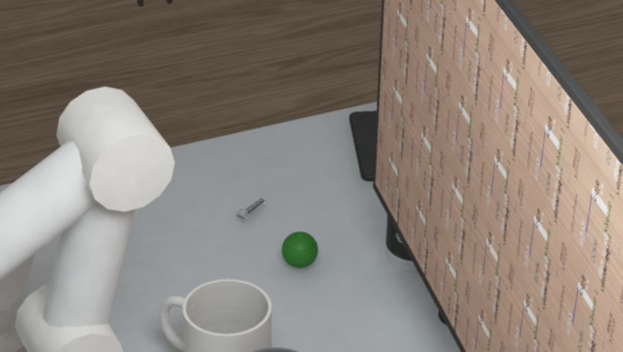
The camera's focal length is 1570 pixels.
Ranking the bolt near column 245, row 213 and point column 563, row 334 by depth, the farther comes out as the bolt near column 245, row 213.
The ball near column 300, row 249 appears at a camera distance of 1.7 meters.
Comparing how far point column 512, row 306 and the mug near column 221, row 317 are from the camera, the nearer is point column 512, row 306.
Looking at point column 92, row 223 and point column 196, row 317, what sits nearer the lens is point column 92, row 223.
